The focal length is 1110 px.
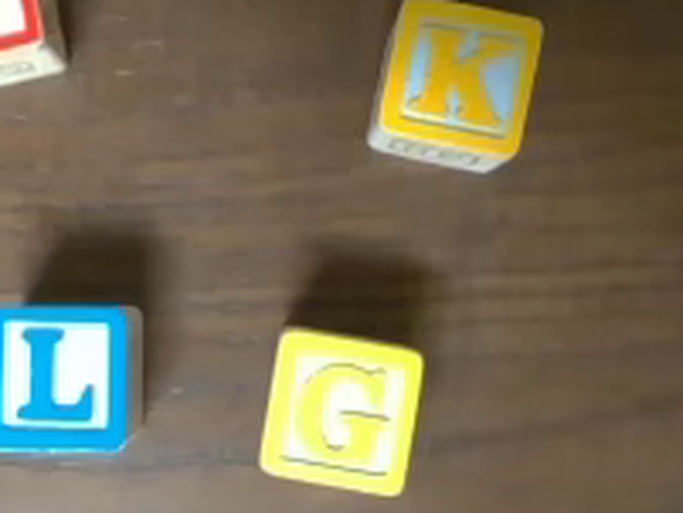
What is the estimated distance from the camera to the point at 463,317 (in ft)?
0.872

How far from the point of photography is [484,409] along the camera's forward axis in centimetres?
26.5

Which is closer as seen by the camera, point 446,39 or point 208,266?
point 446,39

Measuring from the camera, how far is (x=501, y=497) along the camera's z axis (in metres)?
0.264

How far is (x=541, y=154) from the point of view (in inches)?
10.57

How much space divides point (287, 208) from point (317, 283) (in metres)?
0.019

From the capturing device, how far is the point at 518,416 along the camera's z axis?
0.871 ft

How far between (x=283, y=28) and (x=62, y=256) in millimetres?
77

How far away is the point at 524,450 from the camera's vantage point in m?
0.265

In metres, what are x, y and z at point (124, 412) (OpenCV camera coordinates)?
(-0.046, 0.033, 0.230)

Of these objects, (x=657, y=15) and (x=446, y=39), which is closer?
(x=446, y=39)

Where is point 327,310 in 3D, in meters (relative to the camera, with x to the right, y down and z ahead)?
(-0.004, 0.013, 0.264)

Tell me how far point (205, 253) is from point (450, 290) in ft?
0.191

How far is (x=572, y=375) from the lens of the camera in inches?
10.50

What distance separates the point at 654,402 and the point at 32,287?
0.486ft

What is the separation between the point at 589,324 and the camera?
267 mm

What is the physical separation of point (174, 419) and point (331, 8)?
105 mm

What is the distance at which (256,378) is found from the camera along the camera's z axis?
262 millimetres

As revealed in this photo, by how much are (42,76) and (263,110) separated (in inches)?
2.15

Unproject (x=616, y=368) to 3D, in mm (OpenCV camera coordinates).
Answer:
(63, 26, 267)
